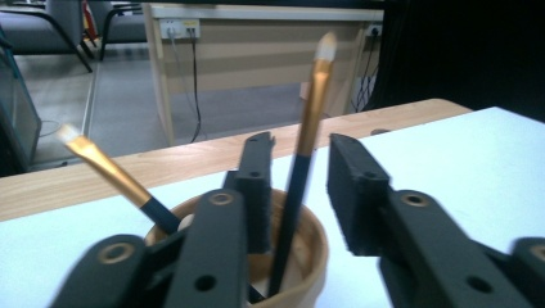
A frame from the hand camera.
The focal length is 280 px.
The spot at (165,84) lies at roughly 1383 mm from the camera.
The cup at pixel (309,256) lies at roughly 130 mm from the camera.
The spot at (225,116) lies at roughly 2034 mm from the camera.
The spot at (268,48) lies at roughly 1496 mm from the camera.
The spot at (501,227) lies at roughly 242 mm from the camera.
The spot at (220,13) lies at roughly 1285 mm from the camera.
